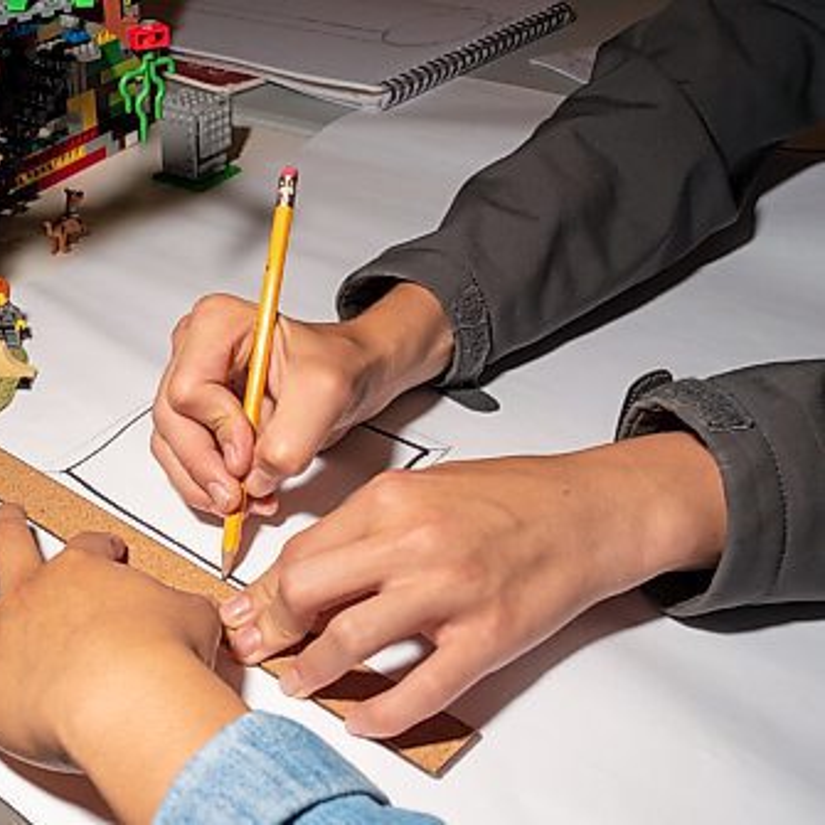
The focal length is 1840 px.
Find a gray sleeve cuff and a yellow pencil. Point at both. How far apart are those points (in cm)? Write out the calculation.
Gray sleeve cuff: pixel (444, 291), depth ≈ 91.4 cm
Yellow pencil: pixel (262, 348), depth ≈ 82.2 cm
Difference across the image ≈ 9.8 cm
Depth difference = 91.4 - 82.2 = 9.2 cm
Distance = √(difference across the image² + depth difference²) = √(9.8² + 9.2²) = 13.4 cm
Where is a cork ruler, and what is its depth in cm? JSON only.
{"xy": [178, 575], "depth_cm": 80.2}
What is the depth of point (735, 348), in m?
0.949
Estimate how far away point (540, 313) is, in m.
0.935
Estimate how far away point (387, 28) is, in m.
1.361
